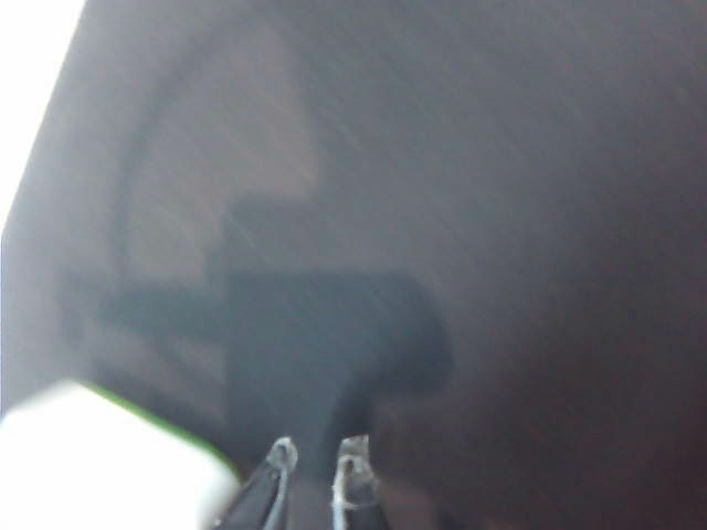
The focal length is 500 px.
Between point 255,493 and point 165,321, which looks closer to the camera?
point 255,493

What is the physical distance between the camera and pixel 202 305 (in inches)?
4.54

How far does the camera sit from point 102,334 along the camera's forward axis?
124 millimetres

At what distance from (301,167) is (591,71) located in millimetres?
56

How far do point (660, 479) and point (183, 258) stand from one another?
0.109 m

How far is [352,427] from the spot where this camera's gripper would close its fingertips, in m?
0.019

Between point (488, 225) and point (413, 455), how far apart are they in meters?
0.053

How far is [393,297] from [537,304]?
0.092ft

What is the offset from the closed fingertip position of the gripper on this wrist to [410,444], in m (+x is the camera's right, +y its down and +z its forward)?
(0.020, 0.001, 0.016)

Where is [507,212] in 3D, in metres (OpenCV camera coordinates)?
(0.027, -0.010, 0.095)

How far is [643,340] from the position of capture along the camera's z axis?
0.094m

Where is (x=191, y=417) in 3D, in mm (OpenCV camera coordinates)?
(-42, 37, 123)

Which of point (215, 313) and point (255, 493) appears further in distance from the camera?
point (215, 313)

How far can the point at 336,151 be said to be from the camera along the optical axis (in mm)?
100

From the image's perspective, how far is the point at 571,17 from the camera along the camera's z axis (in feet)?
0.281

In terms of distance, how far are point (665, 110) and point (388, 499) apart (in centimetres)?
9.6

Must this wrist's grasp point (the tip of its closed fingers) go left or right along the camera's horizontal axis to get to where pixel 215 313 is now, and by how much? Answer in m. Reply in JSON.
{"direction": "left", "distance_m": 0.024}

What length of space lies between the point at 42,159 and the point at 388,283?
0.087 meters

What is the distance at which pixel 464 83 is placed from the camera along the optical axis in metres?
0.092

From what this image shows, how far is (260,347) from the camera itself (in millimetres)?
114

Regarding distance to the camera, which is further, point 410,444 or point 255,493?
point 410,444

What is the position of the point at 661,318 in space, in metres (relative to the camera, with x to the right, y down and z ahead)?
(0.054, 0.010, 0.092)

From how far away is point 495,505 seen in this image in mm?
109

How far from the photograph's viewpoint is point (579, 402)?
0.099 meters
